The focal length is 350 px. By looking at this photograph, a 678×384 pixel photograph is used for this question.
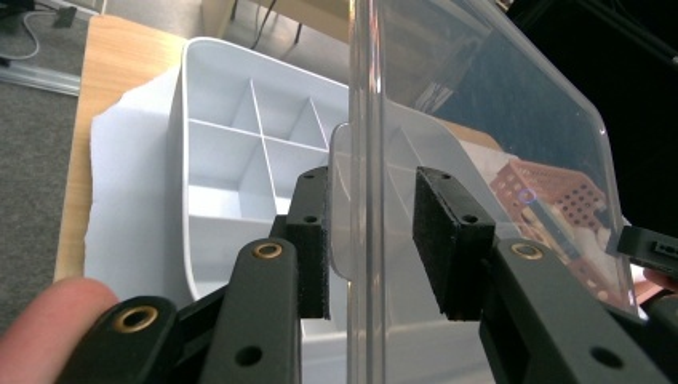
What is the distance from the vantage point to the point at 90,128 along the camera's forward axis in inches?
10.93

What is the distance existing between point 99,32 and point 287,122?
22.2cm

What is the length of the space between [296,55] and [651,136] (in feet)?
5.656

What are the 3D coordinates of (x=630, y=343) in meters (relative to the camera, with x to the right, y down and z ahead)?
(0.043, 0.022, 0.050)

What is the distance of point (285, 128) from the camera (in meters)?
0.344

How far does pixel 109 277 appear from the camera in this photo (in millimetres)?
201

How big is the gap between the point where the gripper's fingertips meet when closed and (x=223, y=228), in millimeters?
123

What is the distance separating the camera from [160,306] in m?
0.060

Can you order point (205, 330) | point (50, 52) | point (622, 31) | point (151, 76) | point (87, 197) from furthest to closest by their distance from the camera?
point (622, 31), point (50, 52), point (151, 76), point (87, 197), point (205, 330)

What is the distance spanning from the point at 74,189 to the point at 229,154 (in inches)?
4.26

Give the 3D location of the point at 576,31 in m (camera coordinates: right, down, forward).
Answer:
(0.933, -0.632, 1.352)

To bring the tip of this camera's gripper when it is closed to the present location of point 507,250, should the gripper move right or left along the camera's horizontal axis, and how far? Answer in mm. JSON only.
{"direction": "right", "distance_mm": 26}

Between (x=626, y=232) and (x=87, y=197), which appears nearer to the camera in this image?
(x=87, y=197)

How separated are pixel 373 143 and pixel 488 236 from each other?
0.128 ft

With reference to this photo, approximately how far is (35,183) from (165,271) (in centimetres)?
92.1

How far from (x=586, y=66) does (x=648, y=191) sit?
52.5cm

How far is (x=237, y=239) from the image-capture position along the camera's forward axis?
214mm

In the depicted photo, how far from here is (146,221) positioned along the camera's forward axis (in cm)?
23.4

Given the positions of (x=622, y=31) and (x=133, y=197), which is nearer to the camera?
(x=133, y=197)

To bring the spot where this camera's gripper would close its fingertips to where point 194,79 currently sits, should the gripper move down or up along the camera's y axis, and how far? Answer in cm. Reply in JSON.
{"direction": "up", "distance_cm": 9.3}

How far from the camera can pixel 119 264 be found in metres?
0.208

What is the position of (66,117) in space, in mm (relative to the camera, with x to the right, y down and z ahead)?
(-803, -219, 1015)

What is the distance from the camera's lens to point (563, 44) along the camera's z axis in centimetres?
138.8

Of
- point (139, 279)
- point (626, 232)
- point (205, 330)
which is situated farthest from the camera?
point (626, 232)

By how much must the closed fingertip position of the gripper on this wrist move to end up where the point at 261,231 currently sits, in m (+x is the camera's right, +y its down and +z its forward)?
(-0.058, 0.022, 0.104)

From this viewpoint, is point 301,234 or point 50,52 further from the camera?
point 50,52

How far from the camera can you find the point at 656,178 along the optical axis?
113.5 centimetres
